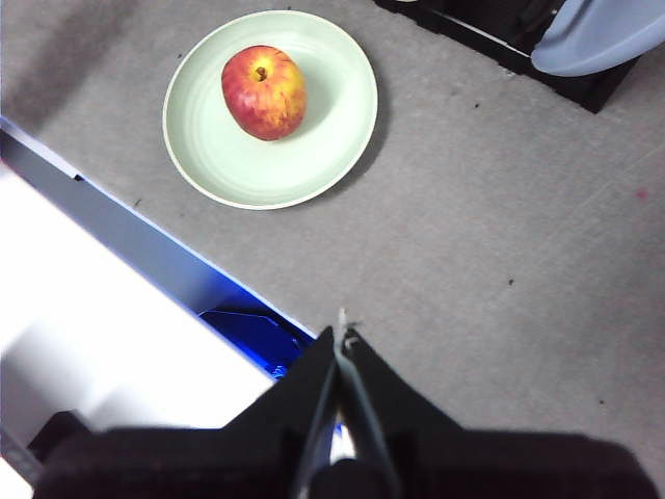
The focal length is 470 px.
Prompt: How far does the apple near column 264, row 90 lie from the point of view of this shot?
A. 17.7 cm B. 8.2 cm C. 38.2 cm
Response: C. 38.2 cm

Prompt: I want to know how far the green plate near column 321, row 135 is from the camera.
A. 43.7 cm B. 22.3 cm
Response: A. 43.7 cm

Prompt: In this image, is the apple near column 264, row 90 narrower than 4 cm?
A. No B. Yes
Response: A. No

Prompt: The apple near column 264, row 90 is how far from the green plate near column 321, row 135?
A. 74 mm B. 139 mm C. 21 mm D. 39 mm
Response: A. 74 mm

